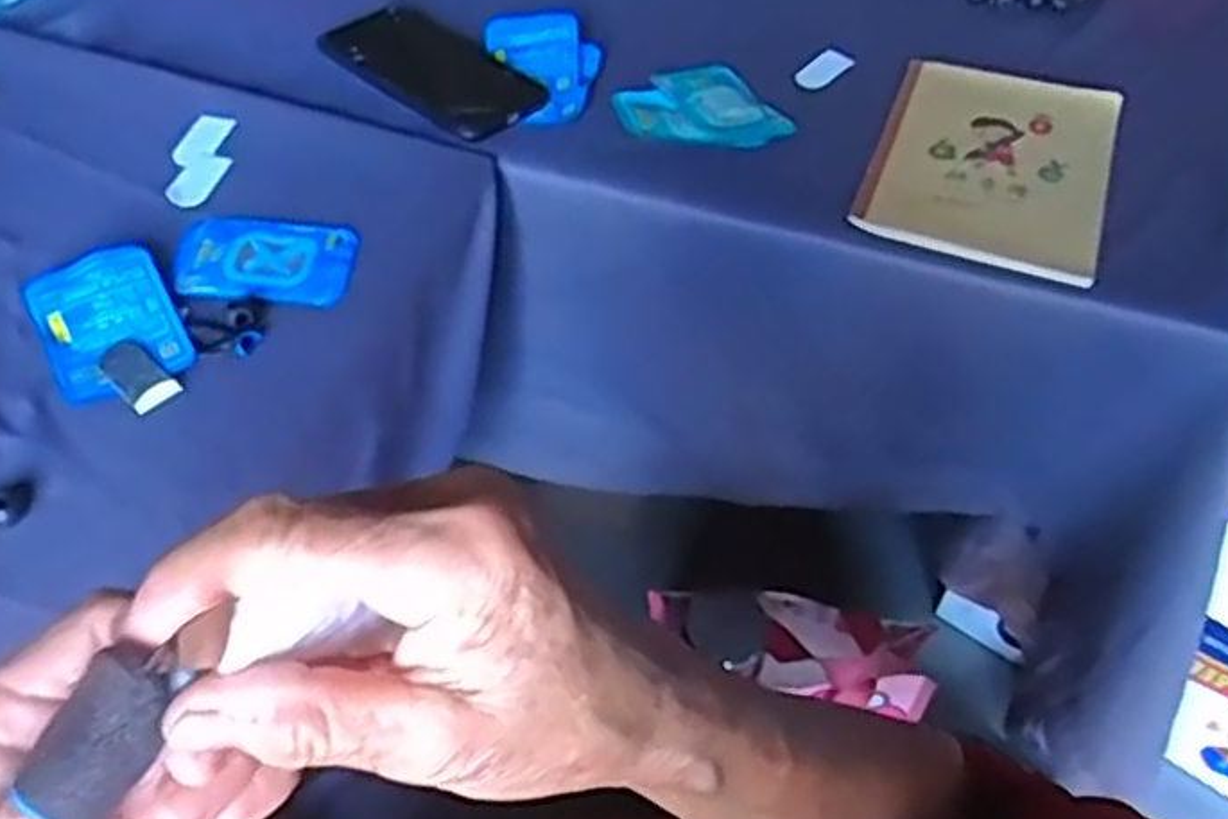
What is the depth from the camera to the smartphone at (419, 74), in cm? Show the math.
Edge pixels: (355, 19), (519, 124)
Real span across the line of sight ~ 13.1 cm
Span in pixels = sqrt((519 - 355)**2 + (124 - 19)**2) = 195 px
Focal length ~ 1130 px
Distance = focal length * real span / span in pixels = 1130 * 13.1 / 195 = 75.9 cm
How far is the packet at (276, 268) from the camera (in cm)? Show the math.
Edge pixels: (174, 254), (354, 268)
Real span across the line of sight ~ 10.1 cm
Span in pixels = sqrt((354 - 174)**2 + (268 - 254)**2) = 181 px
Distance = focal length * real span / span in pixels = 1130 * 10.1 / 181 = 63.1 cm
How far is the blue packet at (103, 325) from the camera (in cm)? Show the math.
Edge pixels: (78, 258), (143, 414)
Real span across the line of sight ~ 8.7 cm
Span in pixels = sqrt((143 - 78)**2 + (414 - 258)**2) = 169 px
Distance = focal length * real span / span in pixels = 1130 * 8.7 / 169 = 58.2 cm
